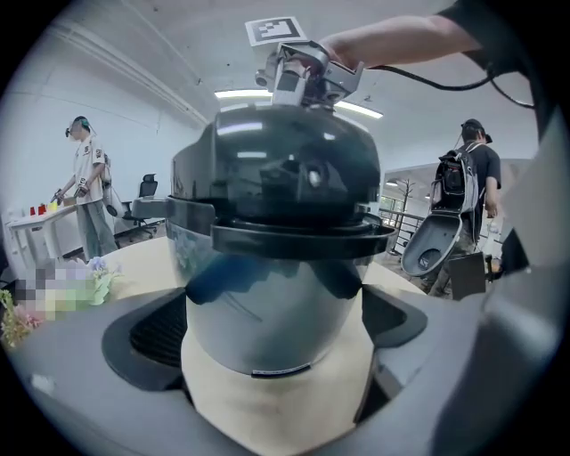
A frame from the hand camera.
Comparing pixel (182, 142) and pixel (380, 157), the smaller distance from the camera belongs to pixel (182, 142).
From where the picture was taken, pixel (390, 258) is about 251 cm away.
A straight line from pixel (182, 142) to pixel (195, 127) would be 82 cm long.
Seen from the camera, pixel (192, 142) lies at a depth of 323 cm.
